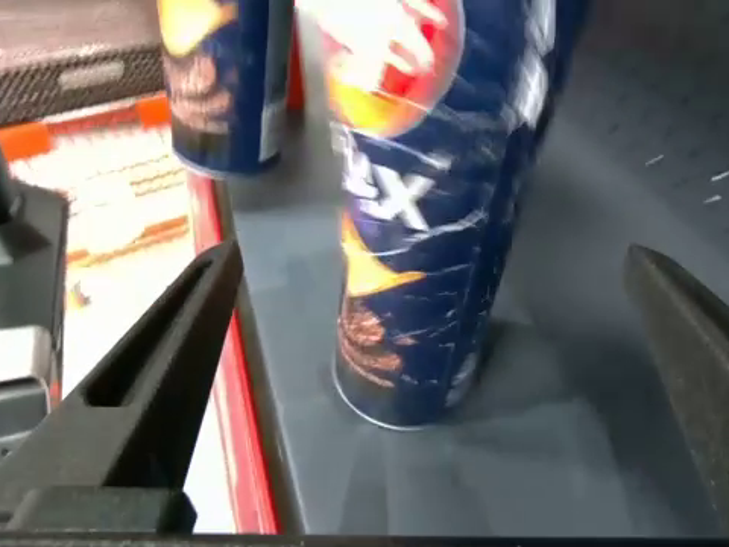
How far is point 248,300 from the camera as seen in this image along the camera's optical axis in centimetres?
27.7

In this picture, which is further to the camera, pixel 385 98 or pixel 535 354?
pixel 535 354

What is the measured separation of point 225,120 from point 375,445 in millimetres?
194

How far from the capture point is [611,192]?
0.36 metres

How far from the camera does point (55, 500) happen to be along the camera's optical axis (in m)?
0.06

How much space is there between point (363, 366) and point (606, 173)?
0.953 ft

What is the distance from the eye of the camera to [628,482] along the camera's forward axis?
0.689 feet

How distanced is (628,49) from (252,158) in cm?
28.4

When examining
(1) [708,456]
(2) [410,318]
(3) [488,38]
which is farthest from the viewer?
(2) [410,318]

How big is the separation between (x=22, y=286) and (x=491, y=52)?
1.525 ft

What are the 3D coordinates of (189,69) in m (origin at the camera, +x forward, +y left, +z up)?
(0.269, 0.093, 0.109)

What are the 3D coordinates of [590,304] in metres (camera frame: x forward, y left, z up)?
(0.282, -0.132, -0.018)

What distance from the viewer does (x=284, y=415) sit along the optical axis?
229mm

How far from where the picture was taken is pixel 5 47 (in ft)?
2.06

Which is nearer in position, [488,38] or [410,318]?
[488,38]

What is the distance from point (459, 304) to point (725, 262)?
0.24 m

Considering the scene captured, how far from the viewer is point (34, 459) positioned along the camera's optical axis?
0.07m

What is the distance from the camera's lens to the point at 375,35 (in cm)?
11.4

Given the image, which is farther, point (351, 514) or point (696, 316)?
point (351, 514)

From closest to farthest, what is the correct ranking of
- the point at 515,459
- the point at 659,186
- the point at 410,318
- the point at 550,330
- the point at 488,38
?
the point at 488,38 → the point at 410,318 → the point at 515,459 → the point at 550,330 → the point at 659,186

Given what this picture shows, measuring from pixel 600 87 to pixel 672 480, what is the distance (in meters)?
0.30

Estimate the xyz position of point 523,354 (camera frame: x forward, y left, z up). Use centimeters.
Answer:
(25.7, -8.4, -4.3)

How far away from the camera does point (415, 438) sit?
22.5 centimetres
